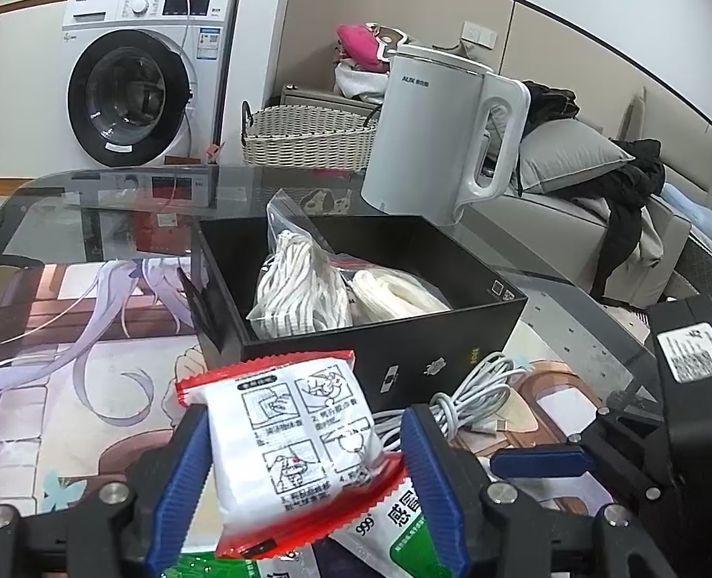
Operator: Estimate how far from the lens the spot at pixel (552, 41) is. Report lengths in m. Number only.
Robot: 1.657
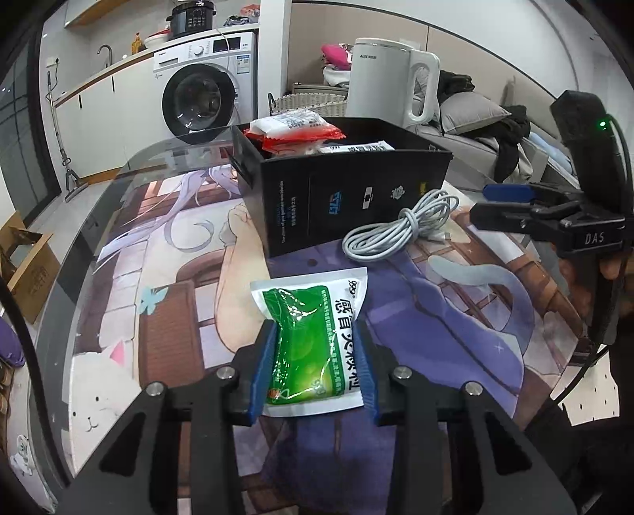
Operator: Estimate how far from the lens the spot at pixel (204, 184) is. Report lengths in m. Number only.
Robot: 0.258
